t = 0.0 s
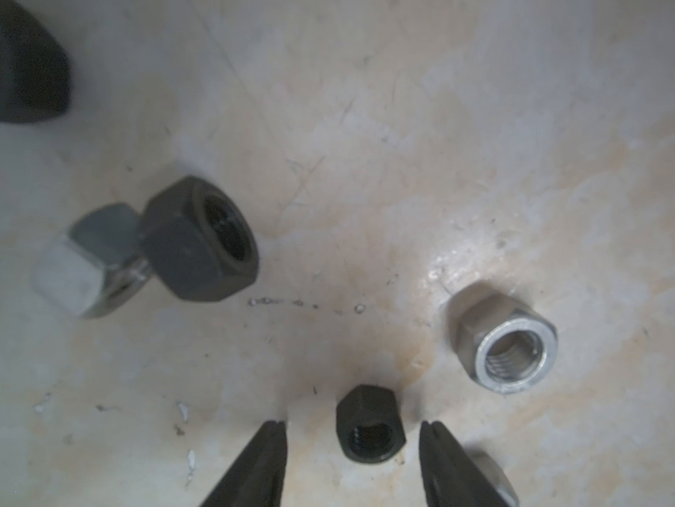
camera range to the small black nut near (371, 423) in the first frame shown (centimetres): 9.0
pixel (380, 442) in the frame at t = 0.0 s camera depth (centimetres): 8.7
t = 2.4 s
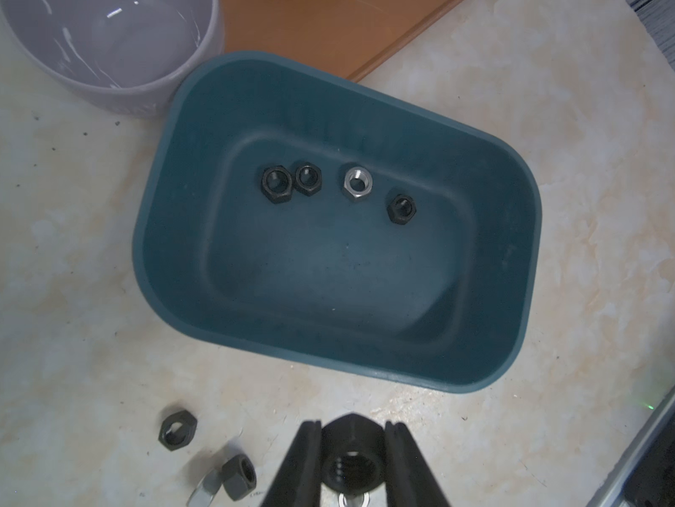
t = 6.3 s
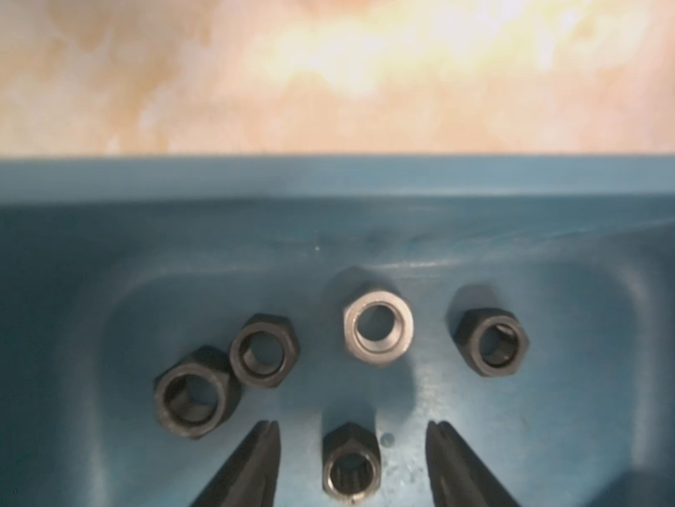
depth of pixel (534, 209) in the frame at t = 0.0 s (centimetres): 7.4
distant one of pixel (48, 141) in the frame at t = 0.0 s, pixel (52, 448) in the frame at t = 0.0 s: pixel (52, 448) in the frame at t = 0.0 s
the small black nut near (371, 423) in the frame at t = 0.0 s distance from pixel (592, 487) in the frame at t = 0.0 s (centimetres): 9.9
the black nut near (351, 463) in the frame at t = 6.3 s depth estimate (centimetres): 10.0
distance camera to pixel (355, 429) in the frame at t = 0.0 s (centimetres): 8.9
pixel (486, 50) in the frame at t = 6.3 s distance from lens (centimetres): 10.0
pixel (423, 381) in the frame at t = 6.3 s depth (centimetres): 10.2
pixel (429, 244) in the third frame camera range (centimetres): 9.9
